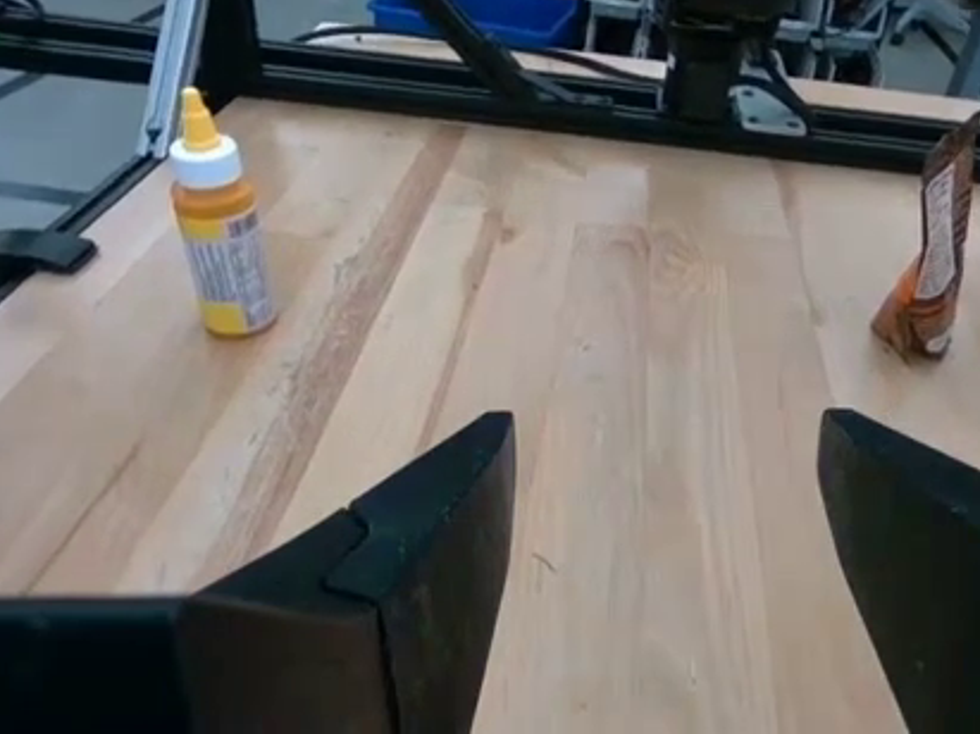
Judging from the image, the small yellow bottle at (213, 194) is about 11.6 cm long.
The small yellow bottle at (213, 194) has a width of 3.3 cm.
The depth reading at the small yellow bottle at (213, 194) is 33.3 cm.
